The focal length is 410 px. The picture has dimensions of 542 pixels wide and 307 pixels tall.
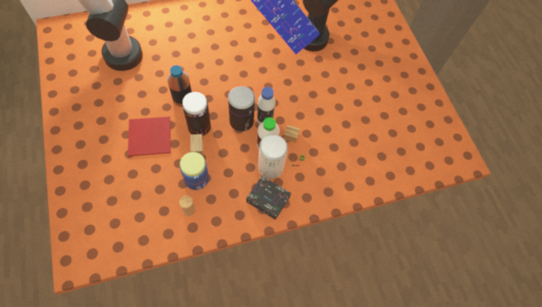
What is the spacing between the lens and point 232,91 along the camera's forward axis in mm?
993

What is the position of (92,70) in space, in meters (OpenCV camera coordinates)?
(-0.499, -0.232, 1.139)

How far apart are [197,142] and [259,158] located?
17.7cm

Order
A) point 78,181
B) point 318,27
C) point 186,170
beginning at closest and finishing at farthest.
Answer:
point 186,170
point 78,181
point 318,27

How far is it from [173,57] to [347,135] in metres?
0.544

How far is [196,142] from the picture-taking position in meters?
1.032

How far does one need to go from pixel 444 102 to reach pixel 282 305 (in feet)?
3.623

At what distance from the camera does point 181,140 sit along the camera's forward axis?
1.062m

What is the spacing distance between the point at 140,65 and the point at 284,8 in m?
0.490

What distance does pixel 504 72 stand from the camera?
241.3cm

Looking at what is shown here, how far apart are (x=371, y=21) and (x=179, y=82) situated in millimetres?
653

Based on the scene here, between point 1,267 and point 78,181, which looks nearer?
point 78,181

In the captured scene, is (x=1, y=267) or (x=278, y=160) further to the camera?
(x=1, y=267)

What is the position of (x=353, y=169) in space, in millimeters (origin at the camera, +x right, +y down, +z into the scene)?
(215, 41, 1058)

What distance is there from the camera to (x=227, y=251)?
1.856 meters

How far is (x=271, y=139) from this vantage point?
94.2 cm

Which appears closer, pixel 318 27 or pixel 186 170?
pixel 186 170

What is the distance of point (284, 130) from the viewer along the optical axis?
1.094 metres

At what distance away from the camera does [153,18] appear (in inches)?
48.58

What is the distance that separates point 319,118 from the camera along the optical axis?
3.667 feet

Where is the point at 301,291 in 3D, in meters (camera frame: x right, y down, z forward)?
(0.137, 0.610, 1.801)

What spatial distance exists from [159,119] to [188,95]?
0.495ft

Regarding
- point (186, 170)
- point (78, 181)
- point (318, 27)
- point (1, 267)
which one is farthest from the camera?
point (1, 267)
